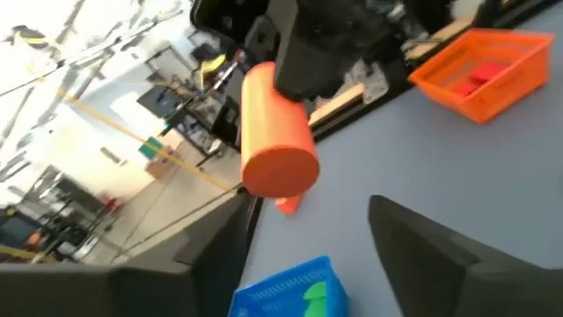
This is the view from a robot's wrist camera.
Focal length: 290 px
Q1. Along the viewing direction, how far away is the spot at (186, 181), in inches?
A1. roughly 197.4 in

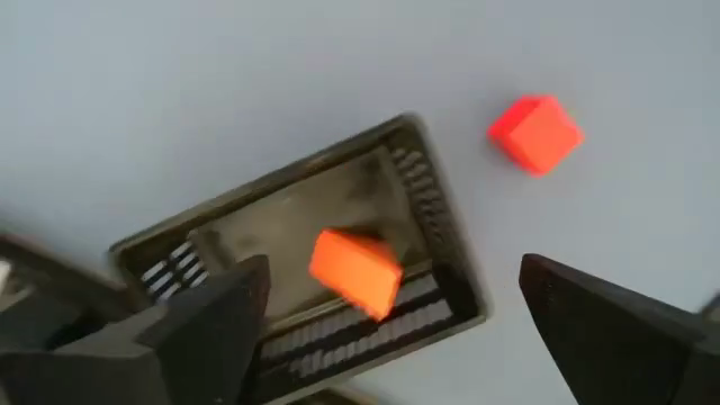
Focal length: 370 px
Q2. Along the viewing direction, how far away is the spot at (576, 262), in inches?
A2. roughly 9.7 in

